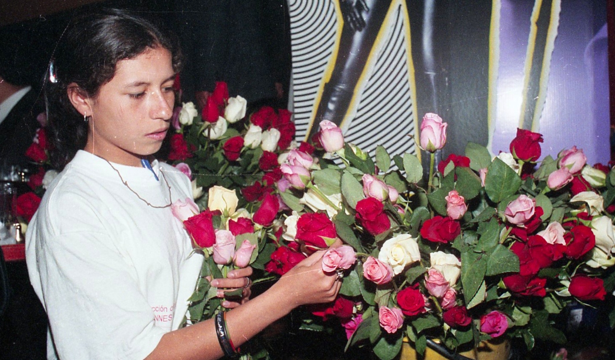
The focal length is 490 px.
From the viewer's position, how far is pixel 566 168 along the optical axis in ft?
3.27

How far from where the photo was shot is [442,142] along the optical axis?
0.94m

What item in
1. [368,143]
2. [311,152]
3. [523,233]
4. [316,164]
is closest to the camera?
[523,233]

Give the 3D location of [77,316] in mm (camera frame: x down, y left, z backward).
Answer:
(243, 406, -880)

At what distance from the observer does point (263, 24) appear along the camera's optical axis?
6.00 ft

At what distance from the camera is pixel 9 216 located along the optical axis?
173 cm

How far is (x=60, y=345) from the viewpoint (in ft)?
2.91

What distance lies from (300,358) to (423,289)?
3.04 feet

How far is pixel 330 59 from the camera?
1717 millimetres

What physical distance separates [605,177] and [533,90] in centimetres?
42

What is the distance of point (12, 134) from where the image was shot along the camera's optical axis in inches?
108

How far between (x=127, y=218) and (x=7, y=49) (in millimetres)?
2384

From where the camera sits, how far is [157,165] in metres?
1.24

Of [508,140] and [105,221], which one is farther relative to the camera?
[508,140]

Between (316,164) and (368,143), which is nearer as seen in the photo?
(316,164)

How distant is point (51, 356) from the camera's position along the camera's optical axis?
105 cm

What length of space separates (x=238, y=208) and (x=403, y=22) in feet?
2.73

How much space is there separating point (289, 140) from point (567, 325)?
114 centimetres

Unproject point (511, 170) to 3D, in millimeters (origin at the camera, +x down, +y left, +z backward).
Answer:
(-19, -385, -907)

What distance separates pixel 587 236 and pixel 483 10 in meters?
0.95

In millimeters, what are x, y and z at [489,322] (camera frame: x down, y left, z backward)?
(272, -346, -907)

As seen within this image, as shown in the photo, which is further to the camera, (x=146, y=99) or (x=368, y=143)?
(x=368, y=143)

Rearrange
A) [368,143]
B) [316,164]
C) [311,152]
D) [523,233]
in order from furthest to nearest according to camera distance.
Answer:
[368,143] → [311,152] → [316,164] → [523,233]
